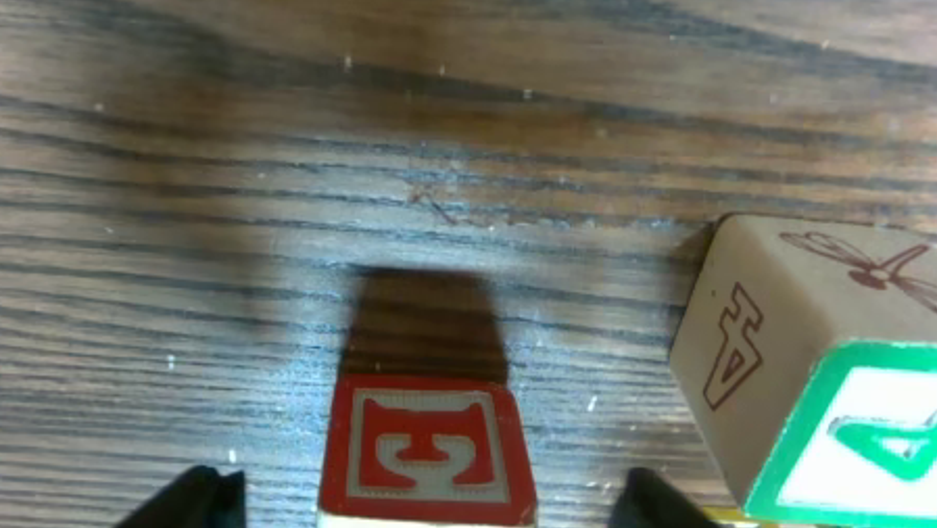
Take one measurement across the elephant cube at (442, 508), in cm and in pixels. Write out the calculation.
Physical span ≈ 2.9 cm
Edges: (320, 508), (535, 508)
Apparent span = 535 - 320 = 215 px
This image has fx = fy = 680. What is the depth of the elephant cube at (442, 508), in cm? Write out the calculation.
Depth = focal length · physical span / apparent span = 680 · 2.9 / 215 = 9.2 cm
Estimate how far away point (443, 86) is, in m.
0.09
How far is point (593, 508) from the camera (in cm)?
13.0
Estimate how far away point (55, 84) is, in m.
0.09
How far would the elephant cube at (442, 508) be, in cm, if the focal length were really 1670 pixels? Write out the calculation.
Depth = focal length · physical span / apparent span = 1670 · 2.9 / 215 = 22.5 cm
